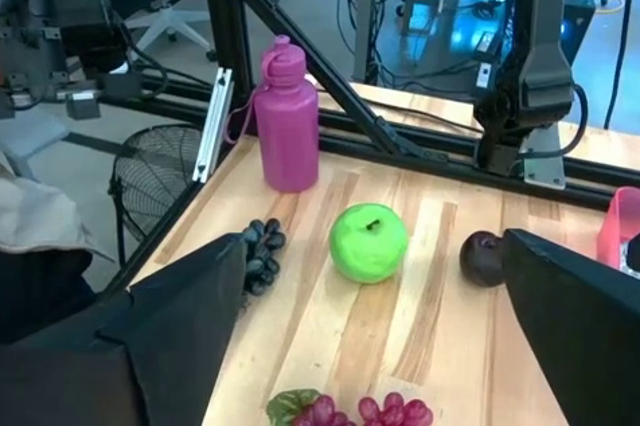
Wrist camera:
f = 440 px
the green leaf gripper-relative location - Left: 0.05 m, then down: 0.23 m, then forward: 0.16 m.
forward distance from the fingertips along the gripper's pointing direction to the green apple - 0.28 m.
